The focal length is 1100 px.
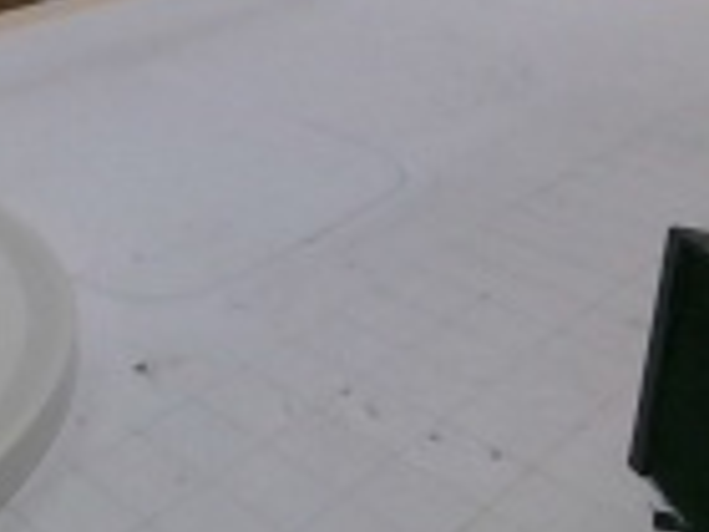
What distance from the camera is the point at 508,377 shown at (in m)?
0.31

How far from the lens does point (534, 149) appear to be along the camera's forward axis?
17.30 inches

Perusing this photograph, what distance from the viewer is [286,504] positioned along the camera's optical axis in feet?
0.82

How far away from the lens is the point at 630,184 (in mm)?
420

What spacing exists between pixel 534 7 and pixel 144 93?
24.1 centimetres

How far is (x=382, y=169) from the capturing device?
1.348ft

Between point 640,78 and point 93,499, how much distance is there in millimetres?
354

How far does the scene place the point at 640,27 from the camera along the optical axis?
587mm

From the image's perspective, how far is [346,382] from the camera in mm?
293

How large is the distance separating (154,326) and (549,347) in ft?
0.35

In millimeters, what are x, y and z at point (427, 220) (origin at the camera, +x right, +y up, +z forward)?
(22, 15, 378)

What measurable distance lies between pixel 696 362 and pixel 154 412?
0.19 meters

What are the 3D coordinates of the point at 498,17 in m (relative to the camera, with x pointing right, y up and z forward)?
(0.068, 0.125, 0.581)

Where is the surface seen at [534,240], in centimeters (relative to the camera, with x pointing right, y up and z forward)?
(5.4, 0.8, 37.4)

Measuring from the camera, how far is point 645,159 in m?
0.44

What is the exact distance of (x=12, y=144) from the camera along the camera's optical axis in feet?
1.30
